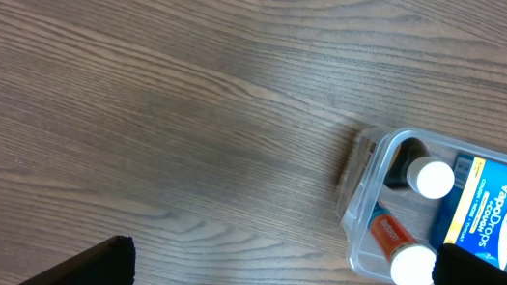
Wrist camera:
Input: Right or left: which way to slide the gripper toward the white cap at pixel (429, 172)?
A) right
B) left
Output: A) right
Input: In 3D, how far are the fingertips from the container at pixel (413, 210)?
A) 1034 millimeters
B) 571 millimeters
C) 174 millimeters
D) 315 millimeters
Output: D) 315 millimeters
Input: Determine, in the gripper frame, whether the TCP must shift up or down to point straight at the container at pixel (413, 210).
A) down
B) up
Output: A) down
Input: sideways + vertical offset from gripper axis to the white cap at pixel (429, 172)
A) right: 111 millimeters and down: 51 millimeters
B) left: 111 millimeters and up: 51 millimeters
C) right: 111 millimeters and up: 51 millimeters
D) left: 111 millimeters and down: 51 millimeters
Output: A) right: 111 millimeters and down: 51 millimeters
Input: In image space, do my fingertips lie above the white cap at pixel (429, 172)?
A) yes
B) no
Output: B) no
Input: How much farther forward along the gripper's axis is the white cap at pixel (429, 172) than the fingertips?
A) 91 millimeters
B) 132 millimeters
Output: B) 132 millimeters
